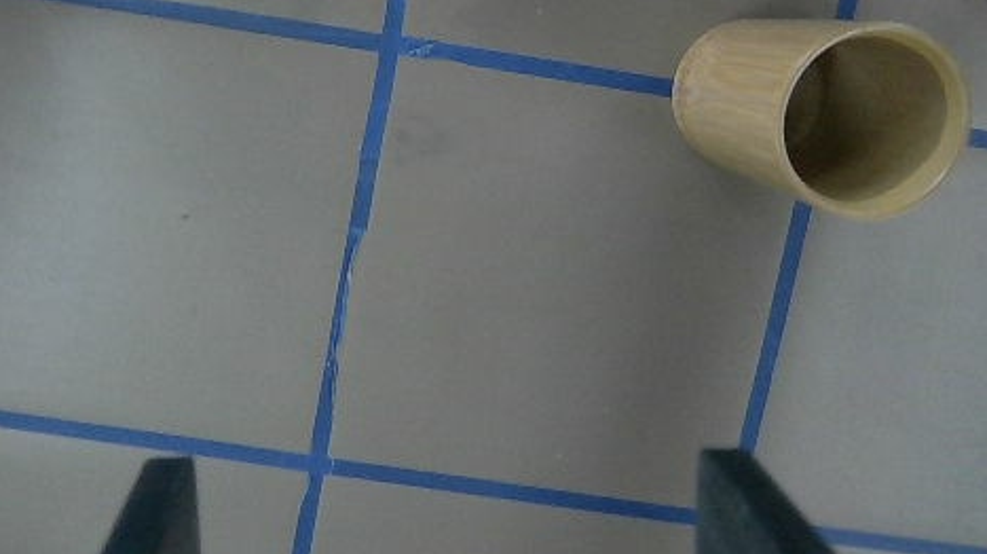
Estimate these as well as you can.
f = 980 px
What distance is the cup at (x=846, y=113) from the robot's fingertips? I need it in mm. Roughly is fine. -> 421 mm
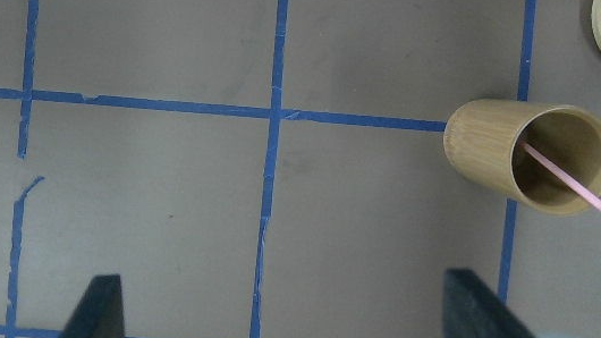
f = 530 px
What distance is the cup at (x=485, y=129) from the robot's fingertips? I need it in mm. Roughly is fine. -> 332 mm
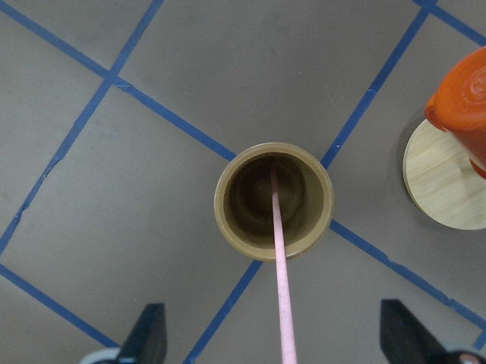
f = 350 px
What distance is the pink chopstick at (x=287, y=340) from the robot's fingertips? I need it in mm. Roughly is fine. -> 24 mm
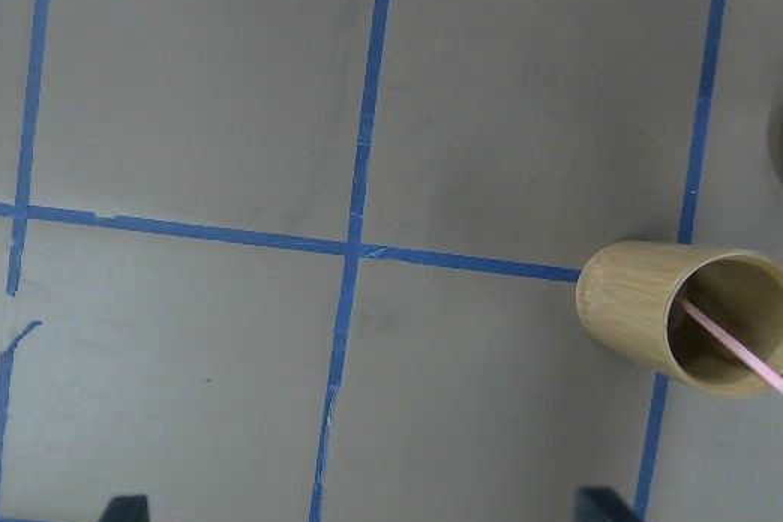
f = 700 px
What distance is the pink chopstick at (x=731, y=344) from the robot's fingertips? I need it in mm. Roughly is fine. -> 337 mm
